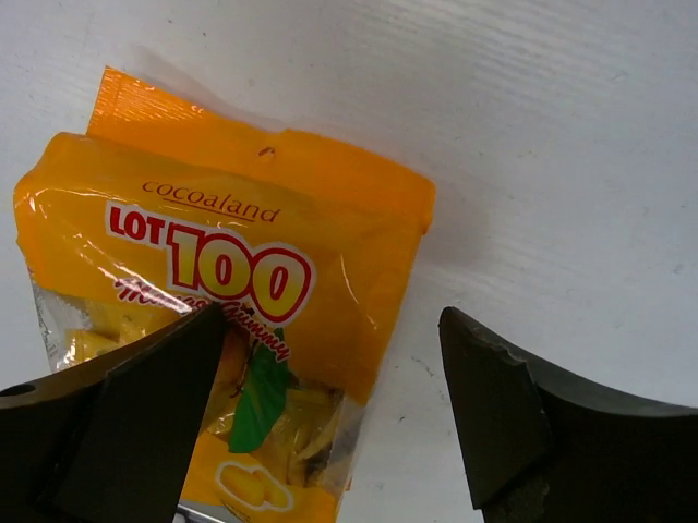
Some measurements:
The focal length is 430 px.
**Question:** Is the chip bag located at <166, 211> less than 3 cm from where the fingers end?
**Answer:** No

